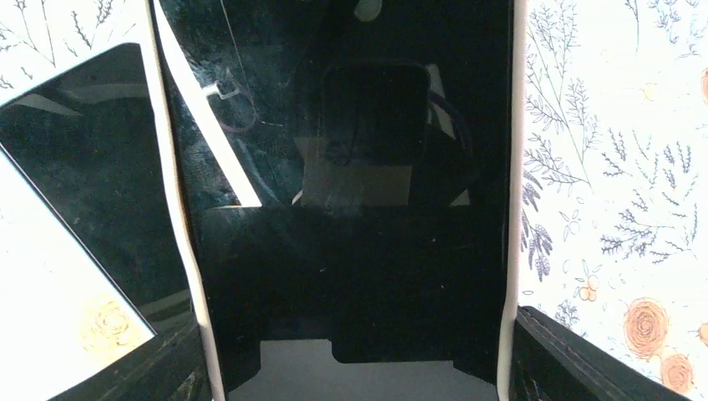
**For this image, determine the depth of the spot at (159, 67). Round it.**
8 cm

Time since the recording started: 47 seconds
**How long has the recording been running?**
It has been running for 47 seconds.

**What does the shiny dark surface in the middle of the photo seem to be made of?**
It looks like glass or a glossy, glass-like plastic.

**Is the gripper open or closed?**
The gripper looks open, with its two sides spread wide apart.

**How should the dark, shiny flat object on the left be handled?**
Hold it gently by its edges so the glossy surface doesn't get scratched or smudged.

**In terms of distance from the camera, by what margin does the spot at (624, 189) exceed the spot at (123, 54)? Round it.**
8 cm

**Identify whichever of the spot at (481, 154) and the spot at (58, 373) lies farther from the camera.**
The spot at (58, 373)

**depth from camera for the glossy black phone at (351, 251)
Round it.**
8 cm

